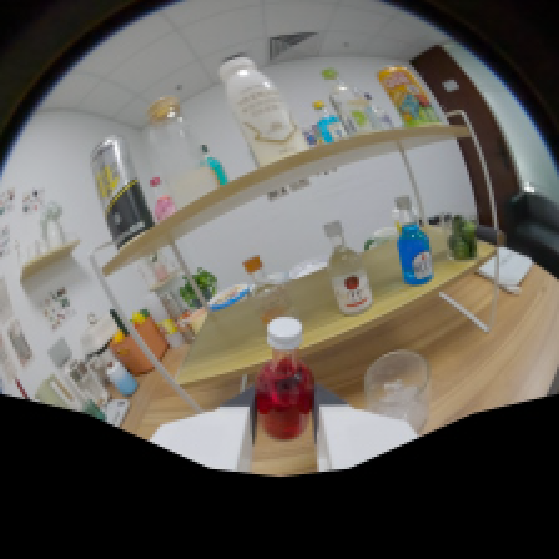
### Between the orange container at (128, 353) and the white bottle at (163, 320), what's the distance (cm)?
18

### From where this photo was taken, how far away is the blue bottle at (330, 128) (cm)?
24

